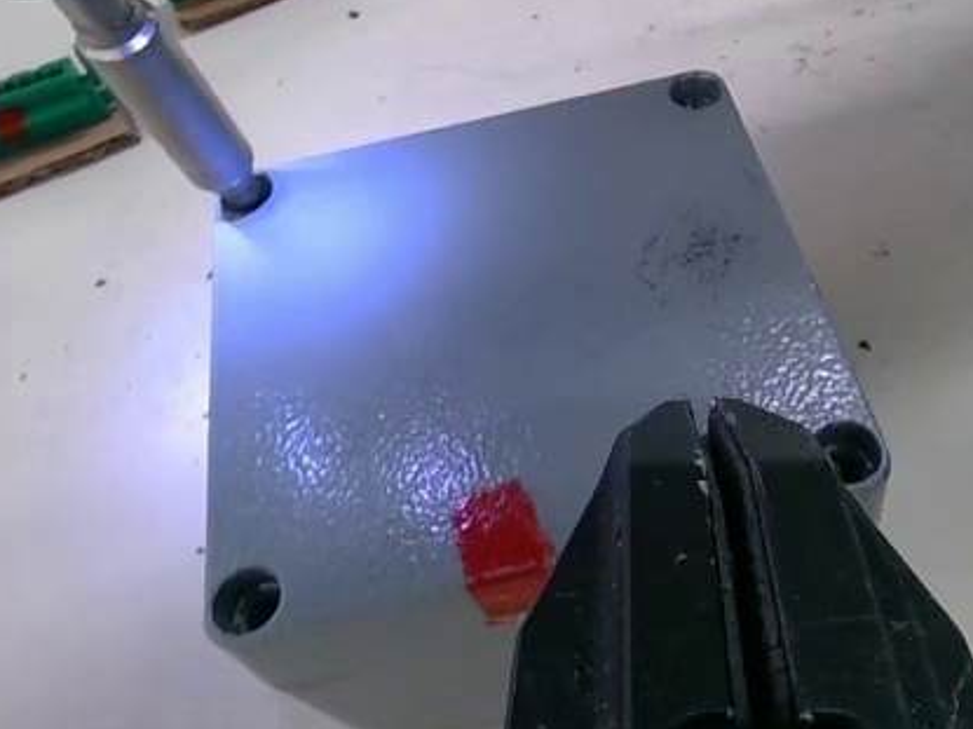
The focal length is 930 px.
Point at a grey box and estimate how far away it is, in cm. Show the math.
Pixel: (453, 305)
Opposite edges: (210, 523), (800, 259)
Size in the image = √((800 - 210)² + (523 - 259)²) = 646 px
True size ≈ 7.7 cm
Depth = focal length · true size / size in the image = 930 · 7.7 / 646 = 11.1 cm
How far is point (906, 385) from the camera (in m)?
0.168
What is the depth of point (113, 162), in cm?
21.8
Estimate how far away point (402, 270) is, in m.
0.123
